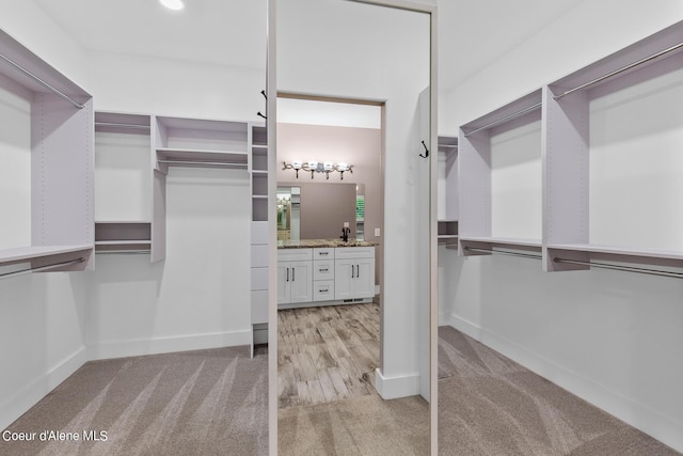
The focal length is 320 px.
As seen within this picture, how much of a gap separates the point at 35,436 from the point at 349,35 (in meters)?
2.72

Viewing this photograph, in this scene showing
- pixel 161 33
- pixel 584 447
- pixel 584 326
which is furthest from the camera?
pixel 161 33

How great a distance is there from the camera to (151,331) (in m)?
2.85

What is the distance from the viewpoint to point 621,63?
1.65 m

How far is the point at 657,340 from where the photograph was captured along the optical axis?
5.55 ft

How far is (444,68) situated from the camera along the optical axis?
8.45 ft

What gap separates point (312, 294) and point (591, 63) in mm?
1906

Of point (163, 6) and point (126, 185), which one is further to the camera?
point (126, 185)

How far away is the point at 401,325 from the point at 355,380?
1.36 feet

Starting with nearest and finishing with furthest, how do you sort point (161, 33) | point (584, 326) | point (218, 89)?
1. point (584, 326)
2. point (161, 33)
3. point (218, 89)

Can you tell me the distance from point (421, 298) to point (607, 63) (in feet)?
5.25

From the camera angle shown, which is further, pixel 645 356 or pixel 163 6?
pixel 163 6

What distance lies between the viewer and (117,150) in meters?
2.71

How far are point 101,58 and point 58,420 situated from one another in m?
2.75

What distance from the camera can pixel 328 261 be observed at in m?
1.67

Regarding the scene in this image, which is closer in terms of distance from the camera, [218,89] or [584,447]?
[584,447]

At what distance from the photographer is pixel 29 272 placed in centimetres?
179

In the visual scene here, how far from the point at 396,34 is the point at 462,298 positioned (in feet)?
5.64

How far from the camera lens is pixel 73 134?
200 centimetres

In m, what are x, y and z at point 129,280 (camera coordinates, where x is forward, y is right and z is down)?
(2.80, -1.88, 0.46)

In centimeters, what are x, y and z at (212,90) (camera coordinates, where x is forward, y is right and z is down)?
(292, -119, -128)

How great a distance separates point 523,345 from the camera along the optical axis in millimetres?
2357

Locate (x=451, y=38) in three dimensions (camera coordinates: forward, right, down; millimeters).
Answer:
(2438, 854, -1460)
